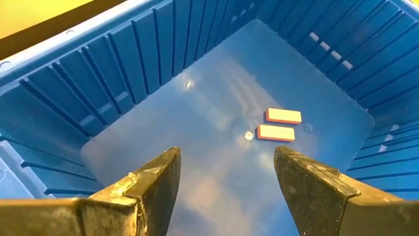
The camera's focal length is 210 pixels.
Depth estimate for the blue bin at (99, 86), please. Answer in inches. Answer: 10 in from the camera.
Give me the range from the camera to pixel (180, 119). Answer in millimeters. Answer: 347 mm from the camera.
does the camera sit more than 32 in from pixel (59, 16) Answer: nope
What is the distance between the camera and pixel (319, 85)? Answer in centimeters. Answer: That's 41 cm.
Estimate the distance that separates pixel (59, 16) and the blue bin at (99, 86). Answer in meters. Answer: It's about 0.26 m.
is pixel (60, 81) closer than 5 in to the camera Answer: nope
